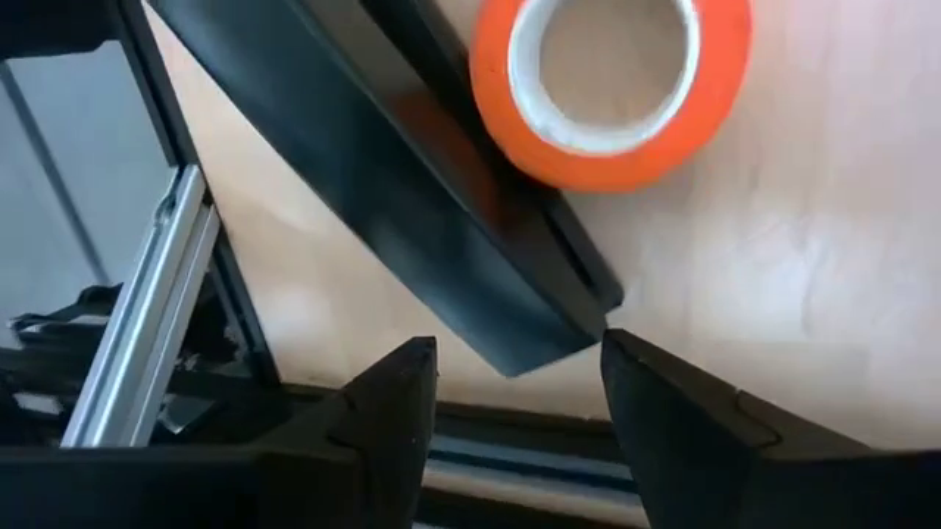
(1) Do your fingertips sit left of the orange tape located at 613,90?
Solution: yes
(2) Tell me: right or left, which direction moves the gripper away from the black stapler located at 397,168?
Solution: right
